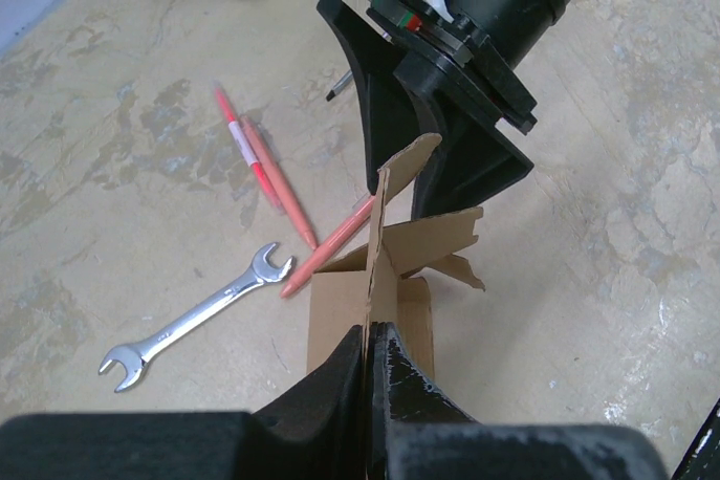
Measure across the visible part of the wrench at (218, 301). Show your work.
Real size ≈ 13.7 cm
Edges: (123, 366), (272, 266)
Apparent size = sqrt((272 - 123)^2 + (366 - 266)^2) = 179 px
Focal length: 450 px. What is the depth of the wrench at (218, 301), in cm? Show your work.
Distance = focal length * real size / apparent size = 450 * 13.7 / 179 = 34.4 cm
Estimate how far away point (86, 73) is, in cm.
43.8
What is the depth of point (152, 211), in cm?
38.9
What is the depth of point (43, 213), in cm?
39.7
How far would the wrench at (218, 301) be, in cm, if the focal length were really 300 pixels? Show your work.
Distance = focal length * real size / apparent size = 300 * 13.7 / 179 = 23.0 cm
